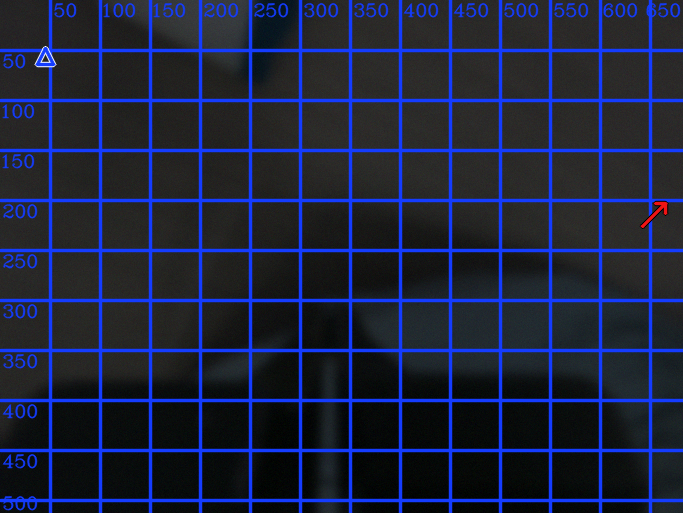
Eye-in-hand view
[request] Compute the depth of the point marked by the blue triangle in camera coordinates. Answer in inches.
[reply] 7.0 inches
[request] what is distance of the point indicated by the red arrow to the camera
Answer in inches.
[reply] 11.3 inches
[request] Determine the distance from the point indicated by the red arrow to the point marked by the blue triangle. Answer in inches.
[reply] 14.6 inches
